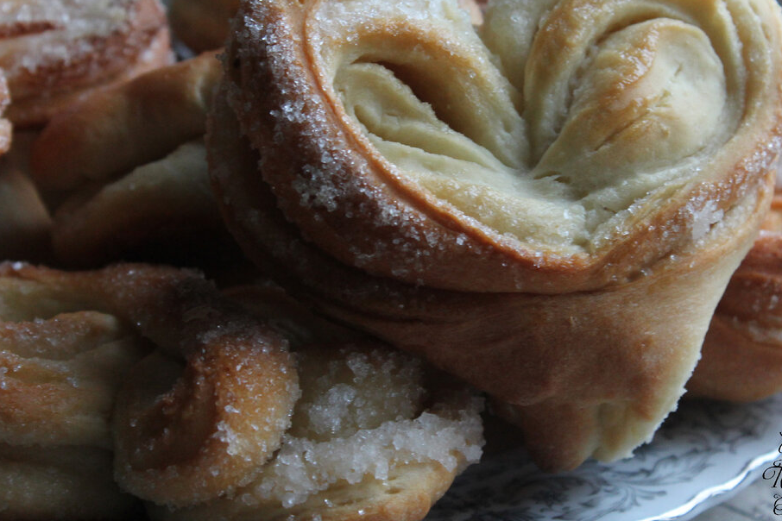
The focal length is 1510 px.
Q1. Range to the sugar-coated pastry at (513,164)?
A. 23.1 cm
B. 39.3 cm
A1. A

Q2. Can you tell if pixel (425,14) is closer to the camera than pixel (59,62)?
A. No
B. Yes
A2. B

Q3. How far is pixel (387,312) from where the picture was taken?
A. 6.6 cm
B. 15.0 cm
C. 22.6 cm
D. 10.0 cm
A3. C

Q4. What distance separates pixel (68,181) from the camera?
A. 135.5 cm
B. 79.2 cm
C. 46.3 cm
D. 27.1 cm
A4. D

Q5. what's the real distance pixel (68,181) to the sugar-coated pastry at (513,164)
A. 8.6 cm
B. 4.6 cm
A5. A

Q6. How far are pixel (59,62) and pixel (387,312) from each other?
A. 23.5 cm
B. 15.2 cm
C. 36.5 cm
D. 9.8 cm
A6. D

